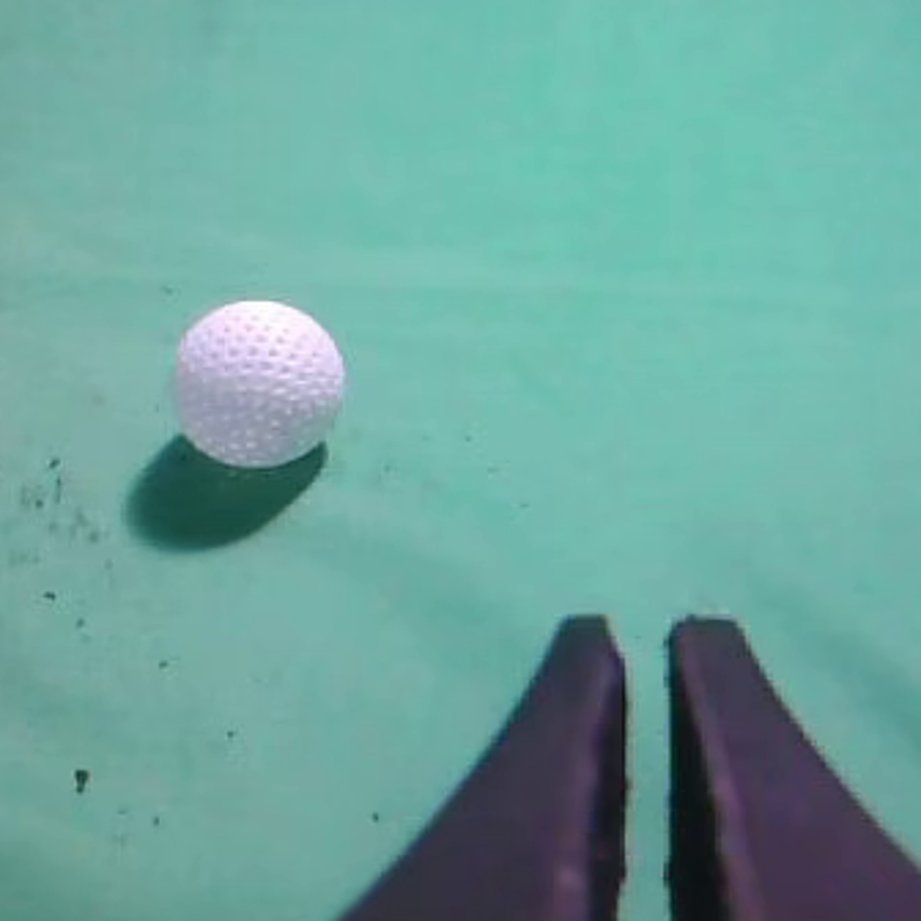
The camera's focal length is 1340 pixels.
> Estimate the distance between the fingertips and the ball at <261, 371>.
About 20.6 cm.
